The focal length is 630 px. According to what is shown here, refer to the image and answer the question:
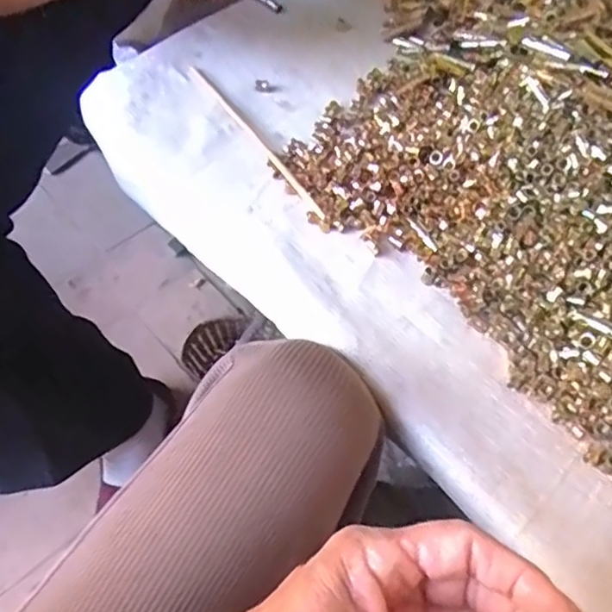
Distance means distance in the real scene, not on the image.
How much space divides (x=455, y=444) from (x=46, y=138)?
530 mm

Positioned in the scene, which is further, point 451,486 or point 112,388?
point 112,388

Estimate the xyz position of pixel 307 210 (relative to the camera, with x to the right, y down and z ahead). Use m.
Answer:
(0.001, -0.072, 0.472)

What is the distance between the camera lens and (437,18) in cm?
59.2

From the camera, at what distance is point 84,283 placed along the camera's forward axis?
3.154 ft

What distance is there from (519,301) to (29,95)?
1.642 ft

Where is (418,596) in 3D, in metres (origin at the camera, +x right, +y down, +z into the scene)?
(0.047, 0.121, 0.260)

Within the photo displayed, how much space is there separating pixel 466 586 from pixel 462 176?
0.295 metres

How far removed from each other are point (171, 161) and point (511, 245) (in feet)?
0.892

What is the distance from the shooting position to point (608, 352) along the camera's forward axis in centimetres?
38.3

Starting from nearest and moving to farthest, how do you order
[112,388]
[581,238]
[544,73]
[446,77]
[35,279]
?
[581,238] → [544,73] → [446,77] → [35,279] → [112,388]

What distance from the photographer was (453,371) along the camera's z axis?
1.322 ft

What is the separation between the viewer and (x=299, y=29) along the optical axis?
1.994 feet

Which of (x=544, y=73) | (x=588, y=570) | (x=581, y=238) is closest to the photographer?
(x=588, y=570)

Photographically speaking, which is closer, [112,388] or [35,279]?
[35,279]

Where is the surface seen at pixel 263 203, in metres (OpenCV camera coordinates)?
(-0.033, -0.079, 0.481)

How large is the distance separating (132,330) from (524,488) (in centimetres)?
68.0

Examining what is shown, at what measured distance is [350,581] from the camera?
9.20 inches

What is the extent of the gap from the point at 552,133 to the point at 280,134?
21.0cm

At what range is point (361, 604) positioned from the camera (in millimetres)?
231

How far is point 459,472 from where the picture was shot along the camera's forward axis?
1.211 feet

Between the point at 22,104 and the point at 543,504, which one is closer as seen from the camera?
the point at 543,504

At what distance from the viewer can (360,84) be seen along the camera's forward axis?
1.805 ft
